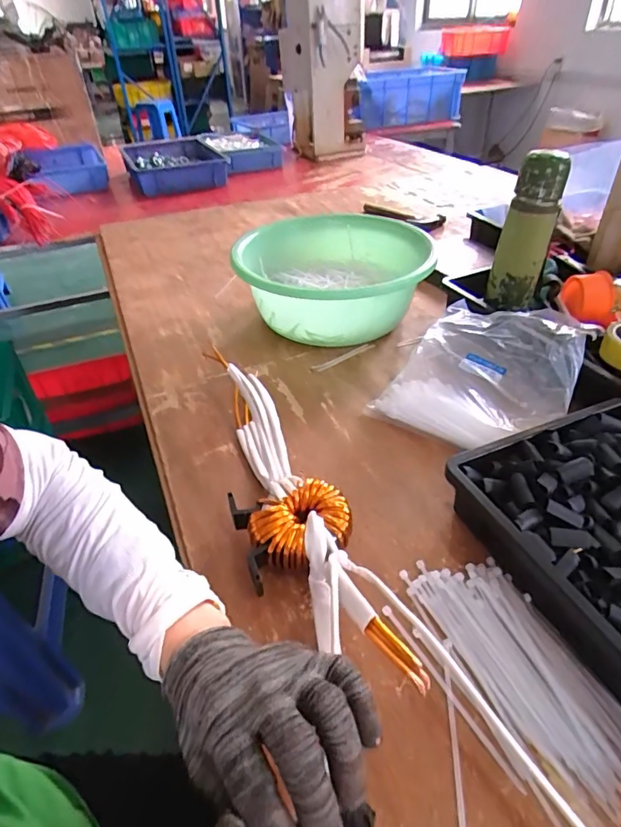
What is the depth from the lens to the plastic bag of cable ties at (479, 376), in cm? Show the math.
Edges: (373, 401), (571, 400)
Physical span across the view ≈ 24.8 cm
Apparent span = sqrt((571 - 373)^2 + (401 - 400)^2) = 198 px
Focal length ≈ 480 px
Depth = focal length * physical span / apparent span = 480 * 24.8 / 198 = 60.1 cm
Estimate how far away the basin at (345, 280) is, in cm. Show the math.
Edges: (230, 262), (436, 262)
Physical span across the view ≈ 33.7 cm
Apparent span = 436 - 230 = 206 px
Depth = focal length * physical span / apparent span = 480 * 33.7 / 206 = 78.5 cm
